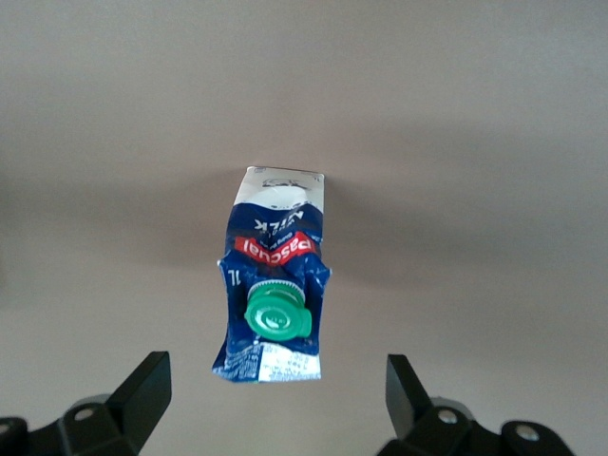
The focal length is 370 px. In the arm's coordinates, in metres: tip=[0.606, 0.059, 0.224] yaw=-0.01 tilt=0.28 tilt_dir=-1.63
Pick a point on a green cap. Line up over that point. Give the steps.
Green cap: pixel (277, 315)
Going straight down, the gripper lands at: (285, 319)
Offset right in the picture ≈ -0.005 m
Offset up in the picture ≈ 0.001 m
Picture right, in the arm's axes = (cos(yaw), sin(yaw)) = (cos(-0.01), sin(-0.01)) = (1.000, -0.010)
Picture up, in the arm's axes = (-sin(yaw), cos(yaw)) = (0.010, 1.000)
Move = offset right × picture right + offset up × picture up = -0.005 × (1.000, -0.010) + 0.001 × (0.010, 1.000) = (-0.005, 0.001) m
Target = tip + move = (0.606, 0.059) + (-0.005, 0.001) = (0.601, 0.060) m
Length of the move = √((-0.005)² + 0.001²) = 0.005 m
Lined up already (within 0.02 m)? 0.005 < 0.02, so yes
